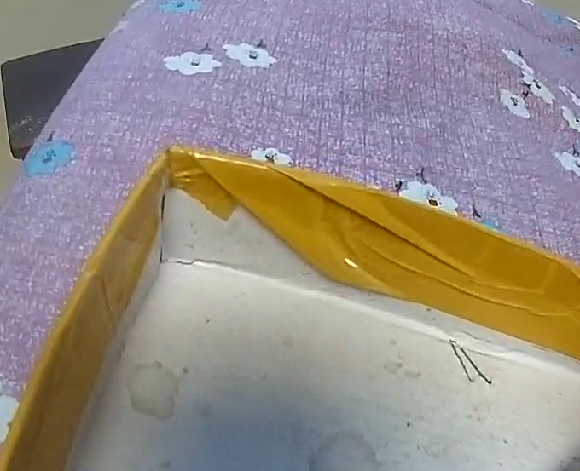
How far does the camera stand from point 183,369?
0.139 metres

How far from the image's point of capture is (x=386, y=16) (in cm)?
31.7

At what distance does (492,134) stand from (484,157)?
0.023m

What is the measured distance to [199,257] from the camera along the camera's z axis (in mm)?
160

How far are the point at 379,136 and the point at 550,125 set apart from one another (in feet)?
0.420

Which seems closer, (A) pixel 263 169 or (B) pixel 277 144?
(A) pixel 263 169

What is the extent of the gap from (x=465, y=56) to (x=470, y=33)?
3.5 cm

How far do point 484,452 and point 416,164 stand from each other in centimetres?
13.2

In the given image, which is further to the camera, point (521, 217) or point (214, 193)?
point (521, 217)

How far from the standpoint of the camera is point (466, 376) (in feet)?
0.517

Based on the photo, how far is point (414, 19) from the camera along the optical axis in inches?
12.67

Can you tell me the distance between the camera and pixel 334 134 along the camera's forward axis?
0.772 ft

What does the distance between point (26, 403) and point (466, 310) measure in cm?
13.1

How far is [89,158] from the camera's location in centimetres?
19.5

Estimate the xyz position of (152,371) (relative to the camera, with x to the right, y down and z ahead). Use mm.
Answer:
(-38, 36, 136)

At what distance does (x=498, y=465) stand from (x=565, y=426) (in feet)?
0.115

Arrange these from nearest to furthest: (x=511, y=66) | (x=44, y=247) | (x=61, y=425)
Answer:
(x=61, y=425) → (x=44, y=247) → (x=511, y=66)

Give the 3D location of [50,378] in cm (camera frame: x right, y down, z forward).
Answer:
(-4.8, 2.7, 9.4)

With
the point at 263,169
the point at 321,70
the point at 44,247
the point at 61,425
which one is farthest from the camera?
the point at 321,70

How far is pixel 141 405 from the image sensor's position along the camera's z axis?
0.423ft

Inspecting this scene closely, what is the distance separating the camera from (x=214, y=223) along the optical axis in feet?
0.495

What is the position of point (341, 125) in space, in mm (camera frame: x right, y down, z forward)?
(24, -52, 241)
